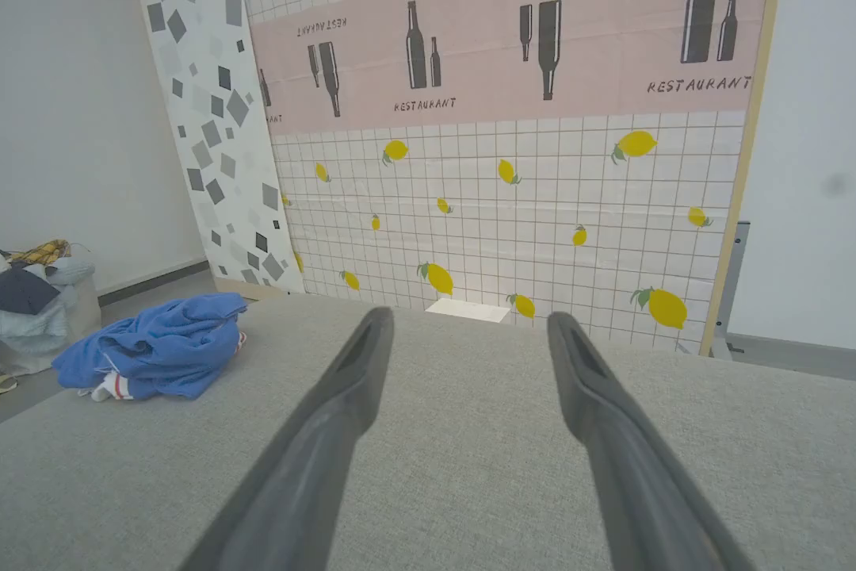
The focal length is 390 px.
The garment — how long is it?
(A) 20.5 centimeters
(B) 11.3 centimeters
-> (A) 20.5 centimeters
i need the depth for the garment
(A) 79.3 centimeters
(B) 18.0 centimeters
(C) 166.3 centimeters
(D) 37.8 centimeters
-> (D) 37.8 centimeters
